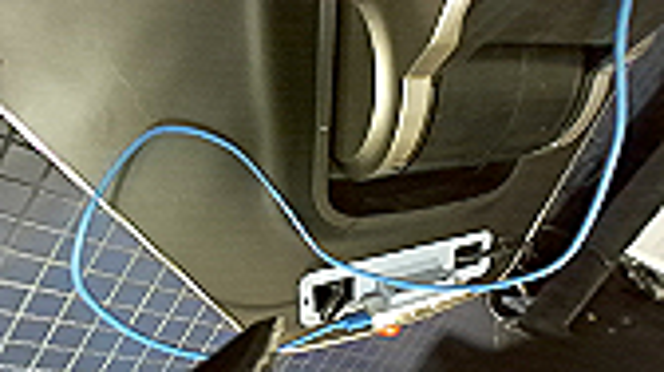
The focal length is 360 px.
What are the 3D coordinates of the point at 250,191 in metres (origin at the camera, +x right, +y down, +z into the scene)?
(-0.057, -0.002, 0.263)

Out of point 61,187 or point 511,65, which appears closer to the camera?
point 511,65

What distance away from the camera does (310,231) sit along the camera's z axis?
0.290 metres

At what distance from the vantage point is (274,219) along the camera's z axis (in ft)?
0.911

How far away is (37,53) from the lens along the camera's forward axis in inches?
7.60

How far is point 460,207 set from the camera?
31.4 cm

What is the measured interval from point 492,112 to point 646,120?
3.551 ft

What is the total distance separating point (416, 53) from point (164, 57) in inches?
6.09

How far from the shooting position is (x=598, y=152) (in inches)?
39.04

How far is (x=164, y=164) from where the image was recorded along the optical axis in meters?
0.232

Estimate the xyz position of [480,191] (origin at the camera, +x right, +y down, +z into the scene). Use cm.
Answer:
(14.1, -0.3, 32.5)

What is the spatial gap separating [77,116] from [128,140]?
29mm

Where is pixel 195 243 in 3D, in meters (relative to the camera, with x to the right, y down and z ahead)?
(-0.096, 0.035, 0.258)

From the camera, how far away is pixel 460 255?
37.3 cm

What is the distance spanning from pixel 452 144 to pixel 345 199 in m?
0.110

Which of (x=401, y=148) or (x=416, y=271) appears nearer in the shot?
(x=401, y=148)

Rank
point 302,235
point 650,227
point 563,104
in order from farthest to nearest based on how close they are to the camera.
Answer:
point 650,227
point 302,235
point 563,104

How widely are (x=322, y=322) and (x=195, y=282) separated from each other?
0.382 feet

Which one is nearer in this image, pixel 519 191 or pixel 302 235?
pixel 302 235

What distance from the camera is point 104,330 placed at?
59.0 centimetres

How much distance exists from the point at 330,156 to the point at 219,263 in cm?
11.8

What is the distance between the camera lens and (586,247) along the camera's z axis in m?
0.878

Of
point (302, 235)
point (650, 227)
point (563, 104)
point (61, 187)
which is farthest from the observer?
point (650, 227)
